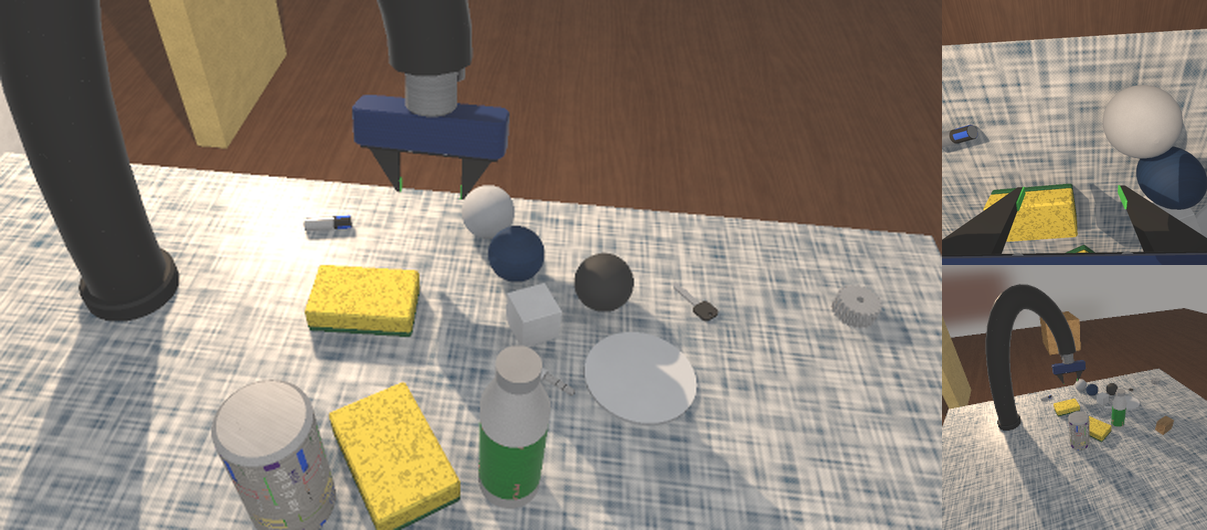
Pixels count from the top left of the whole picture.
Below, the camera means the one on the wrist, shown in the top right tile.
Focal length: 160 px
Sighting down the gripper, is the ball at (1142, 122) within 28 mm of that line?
no
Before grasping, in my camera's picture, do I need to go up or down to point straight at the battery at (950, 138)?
up
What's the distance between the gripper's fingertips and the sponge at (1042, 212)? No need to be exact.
roughly 97 mm
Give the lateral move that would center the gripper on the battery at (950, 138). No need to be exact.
left 112 mm
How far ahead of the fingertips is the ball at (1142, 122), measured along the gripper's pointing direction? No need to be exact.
roughly 7 mm
